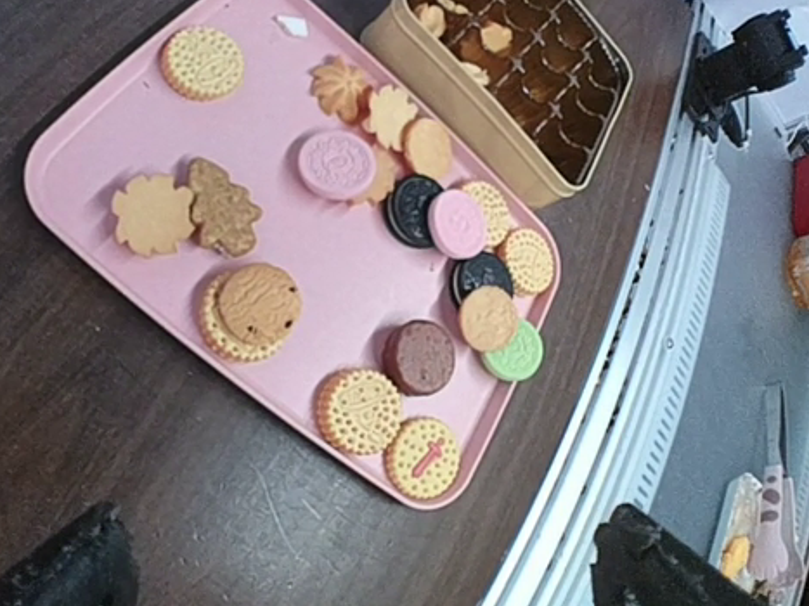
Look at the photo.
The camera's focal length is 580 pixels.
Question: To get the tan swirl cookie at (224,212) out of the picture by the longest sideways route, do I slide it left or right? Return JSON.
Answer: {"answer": "right"}

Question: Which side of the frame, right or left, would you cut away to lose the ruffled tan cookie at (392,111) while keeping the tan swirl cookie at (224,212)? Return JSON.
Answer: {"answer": "right"}

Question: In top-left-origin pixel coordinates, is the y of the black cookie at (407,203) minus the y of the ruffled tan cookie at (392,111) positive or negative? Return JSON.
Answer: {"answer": "positive"}

